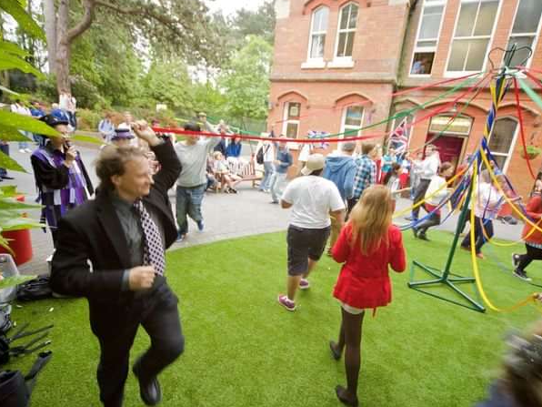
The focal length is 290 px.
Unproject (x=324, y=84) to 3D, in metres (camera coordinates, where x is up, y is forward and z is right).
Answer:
(4.48, 10.69, 2.04)

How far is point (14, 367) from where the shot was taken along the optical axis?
240 centimetres

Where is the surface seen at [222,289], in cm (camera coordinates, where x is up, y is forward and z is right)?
(-104, 359, -57)

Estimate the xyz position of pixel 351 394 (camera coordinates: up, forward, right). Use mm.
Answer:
(-1439, 2172, 617)

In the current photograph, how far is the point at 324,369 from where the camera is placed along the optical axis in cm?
252

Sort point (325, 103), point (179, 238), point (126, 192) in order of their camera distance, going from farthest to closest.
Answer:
1. point (325, 103)
2. point (179, 238)
3. point (126, 192)

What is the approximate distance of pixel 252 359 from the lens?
8.49ft

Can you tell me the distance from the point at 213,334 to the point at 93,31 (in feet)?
60.9

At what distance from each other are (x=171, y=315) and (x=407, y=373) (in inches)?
83.2

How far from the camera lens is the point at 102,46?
55.4 feet

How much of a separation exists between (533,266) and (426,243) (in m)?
1.99

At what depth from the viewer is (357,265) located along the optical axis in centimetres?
208

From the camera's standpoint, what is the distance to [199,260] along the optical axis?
13.9 ft

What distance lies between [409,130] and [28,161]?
11.9 metres

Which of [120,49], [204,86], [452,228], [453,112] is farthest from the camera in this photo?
[204,86]

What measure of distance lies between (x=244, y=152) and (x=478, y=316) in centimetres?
1707

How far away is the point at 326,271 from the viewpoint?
4.32 metres

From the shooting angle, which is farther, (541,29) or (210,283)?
(541,29)

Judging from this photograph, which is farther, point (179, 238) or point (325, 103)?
point (325, 103)

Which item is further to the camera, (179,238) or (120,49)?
(120,49)

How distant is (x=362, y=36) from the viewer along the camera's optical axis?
9.77m

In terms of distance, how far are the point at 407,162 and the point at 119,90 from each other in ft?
63.0

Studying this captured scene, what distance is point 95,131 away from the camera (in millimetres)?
14749
